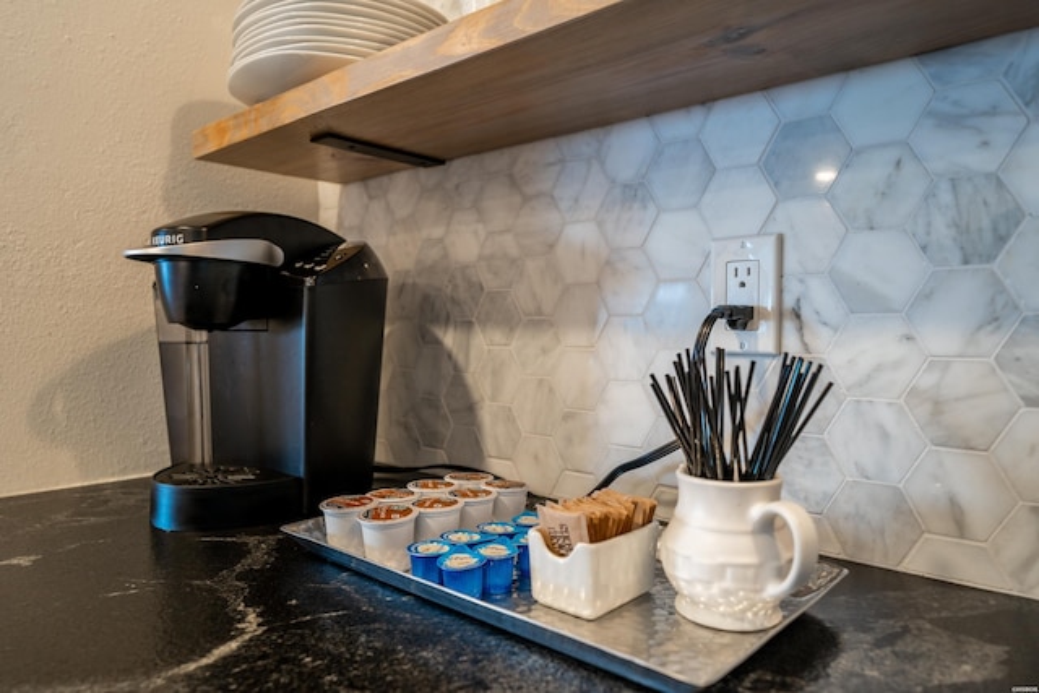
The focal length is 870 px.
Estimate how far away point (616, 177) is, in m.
0.903
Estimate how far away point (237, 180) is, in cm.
122.0
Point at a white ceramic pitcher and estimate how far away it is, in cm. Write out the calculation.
Pixel: (736, 552)
Edge pixels: (684, 464), (760, 628)
Span in the image = √((760 - 684)² + (628 - 464)²) = 181 px
Actual span ≈ 12.3 cm
Distance = focal length × actual span / span in the image = 870 × 12.3 / 181 = 59.1 cm
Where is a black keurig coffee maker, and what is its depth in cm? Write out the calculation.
Pixel: (263, 369)
Edge pixels: (257, 521), (270, 216)
Span in the image = √((270 - 257)² + (521 - 216)²) = 305 px
Actual span ≈ 32.4 cm
Distance = focal length × actual span / span in the image = 870 × 32.4 / 305 = 92.4 cm
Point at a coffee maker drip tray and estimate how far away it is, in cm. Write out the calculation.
Pixel: (221, 497)
Edge pixels: (151, 499), (301, 495)
Span in the image = √((301 - 151)² + (499 - 495)²) = 150 px
Actual span ≈ 15.0 cm
Distance = focal length × actual span / span in the image = 870 × 15.0 / 150 = 87.0 cm
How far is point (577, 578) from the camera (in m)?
0.617
